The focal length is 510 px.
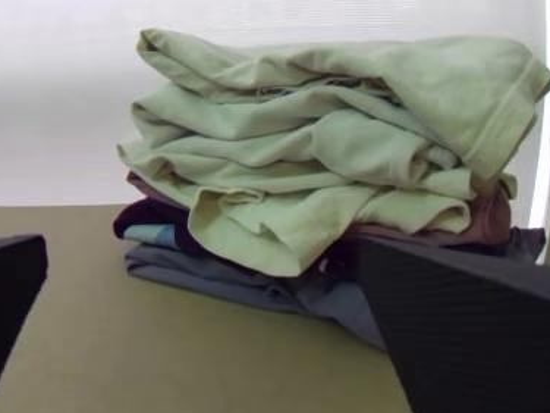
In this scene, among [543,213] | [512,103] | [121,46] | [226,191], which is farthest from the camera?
[543,213]

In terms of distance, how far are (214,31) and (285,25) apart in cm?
9.0

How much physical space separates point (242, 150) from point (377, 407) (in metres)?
0.201

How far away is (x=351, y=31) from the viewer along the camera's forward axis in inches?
24.53

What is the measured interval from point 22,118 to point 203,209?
375 mm

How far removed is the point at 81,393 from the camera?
272 mm

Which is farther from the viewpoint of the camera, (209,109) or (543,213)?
(543,213)

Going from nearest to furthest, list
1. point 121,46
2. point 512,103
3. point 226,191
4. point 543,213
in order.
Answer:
point 512,103, point 226,191, point 121,46, point 543,213

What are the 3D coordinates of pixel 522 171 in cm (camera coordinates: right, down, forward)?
(40.9, -4.3, 75.8)

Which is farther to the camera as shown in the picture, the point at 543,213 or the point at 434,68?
the point at 543,213

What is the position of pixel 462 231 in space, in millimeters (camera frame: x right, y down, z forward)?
(118, 19, 303)

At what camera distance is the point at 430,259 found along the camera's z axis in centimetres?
8.4

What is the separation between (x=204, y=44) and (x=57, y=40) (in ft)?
0.965

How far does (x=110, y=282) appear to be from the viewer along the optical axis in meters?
0.395

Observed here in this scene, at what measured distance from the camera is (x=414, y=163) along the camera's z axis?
298mm

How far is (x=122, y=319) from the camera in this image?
1.144ft

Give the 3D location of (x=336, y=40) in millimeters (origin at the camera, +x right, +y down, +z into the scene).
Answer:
(83, -211, 624)

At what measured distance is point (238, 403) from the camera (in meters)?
0.274

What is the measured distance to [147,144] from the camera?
411mm

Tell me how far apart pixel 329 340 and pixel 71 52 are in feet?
1.555

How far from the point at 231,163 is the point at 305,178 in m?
0.059

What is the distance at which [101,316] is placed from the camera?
35.0cm

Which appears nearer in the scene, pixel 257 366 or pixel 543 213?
pixel 257 366
